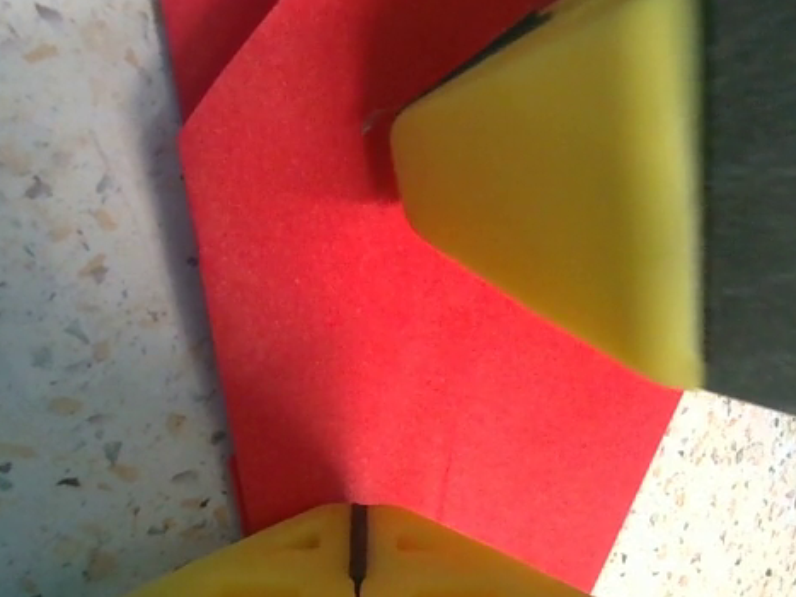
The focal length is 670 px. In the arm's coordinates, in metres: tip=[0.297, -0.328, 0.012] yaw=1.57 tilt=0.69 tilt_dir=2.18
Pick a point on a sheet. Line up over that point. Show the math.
Sheet: at (367, 335)
Spot straight below the gripper: (345, 534)
Offset right in the image ≈ 0.002 m
Offset up in the image ≈ 0.030 m
Image right, in the arm's axes = (cos(yaw), sin(yaw)) = (cos(1.57), sin(1.57)) = (0.001, 1.000)
Image up, in the arm's axes = (-sin(yaw), cos(yaw)) = (-1.000, 0.001)
Move = offset right × image right + offset up × image up = 0.002 × (0.001, 1.000) + 0.030 × (-1.000, 0.001) = (-0.030, 0.002) m
Target = tip + move = (0.297, -0.328) + (-0.030, 0.002) = (0.267, -0.326) m
Length of the move = √((-0.030)² + 0.002²) = 0.030 m
Lined up before the move (within 0.02 m)? 0.030 ≥ 0.02, so no
